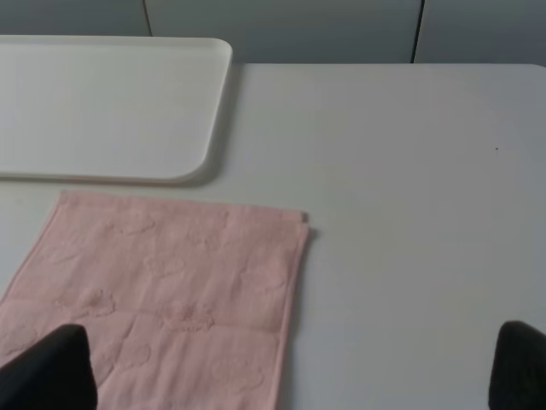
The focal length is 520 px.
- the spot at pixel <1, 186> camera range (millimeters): 520
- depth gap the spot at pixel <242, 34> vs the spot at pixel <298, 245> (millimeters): 253
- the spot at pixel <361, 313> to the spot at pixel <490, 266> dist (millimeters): 125
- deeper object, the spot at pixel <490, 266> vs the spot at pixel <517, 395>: spot at pixel <490, 266>
